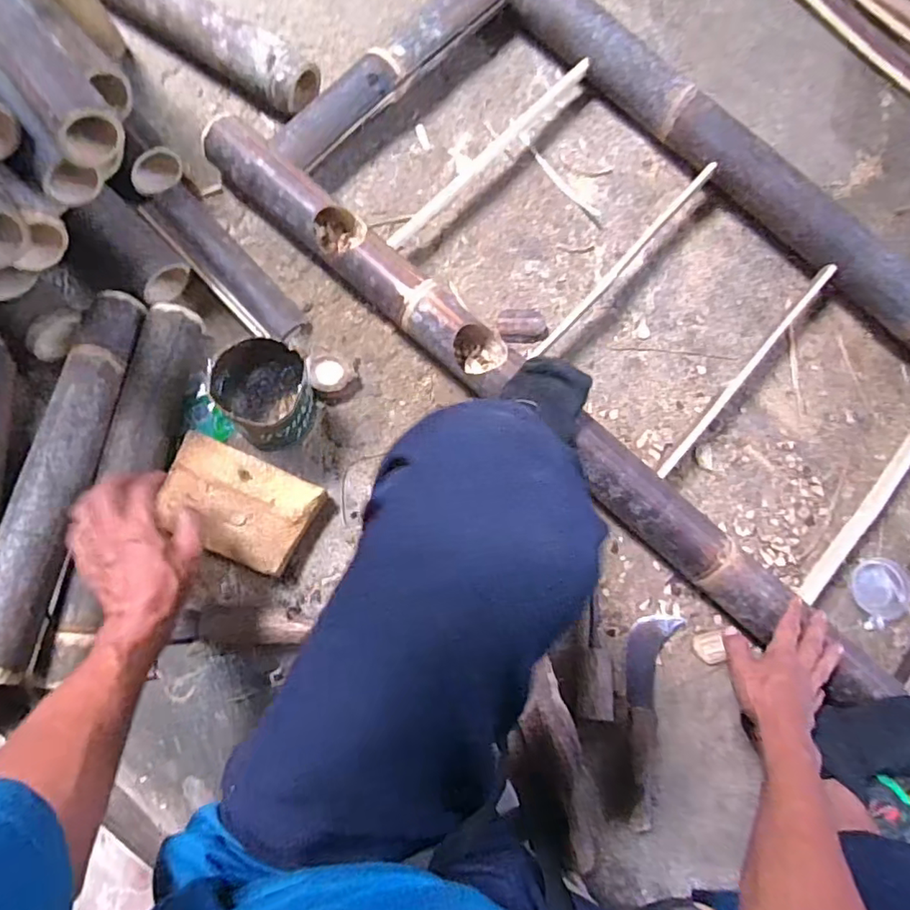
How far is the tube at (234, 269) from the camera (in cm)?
73.8
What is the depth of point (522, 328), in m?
0.77
